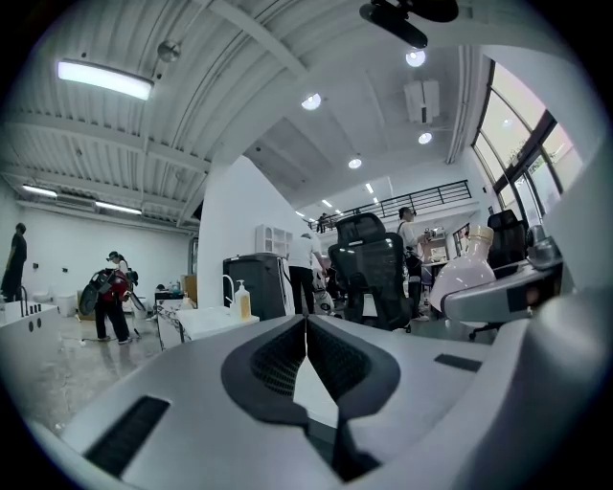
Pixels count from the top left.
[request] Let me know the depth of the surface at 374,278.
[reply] around 0.90 m
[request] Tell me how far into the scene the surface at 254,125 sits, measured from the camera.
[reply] around 1.25 m
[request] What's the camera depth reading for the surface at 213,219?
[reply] around 1.54 m
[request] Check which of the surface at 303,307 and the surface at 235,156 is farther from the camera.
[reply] the surface at 303,307
